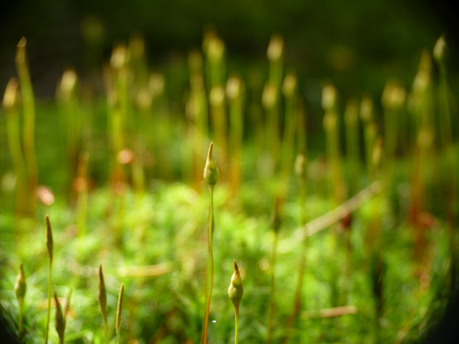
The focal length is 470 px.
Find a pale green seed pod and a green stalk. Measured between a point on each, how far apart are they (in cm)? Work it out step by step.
Pale green seed pod: pixel (102, 294), depth ≈ 6.3 cm
Green stalk: pixel (446, 151), depth ≈ 9.7 cm
Gap across the image ≈ 6.6 cm
Depth gap = 9.7 − 6.3 = 3.4 cm
Total distance = √(gap across the image² + depth gap²) = √(6.6² + 3.4²) = 7.4 cm
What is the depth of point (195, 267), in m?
0.106
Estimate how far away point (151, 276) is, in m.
0.099
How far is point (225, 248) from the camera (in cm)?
10.9
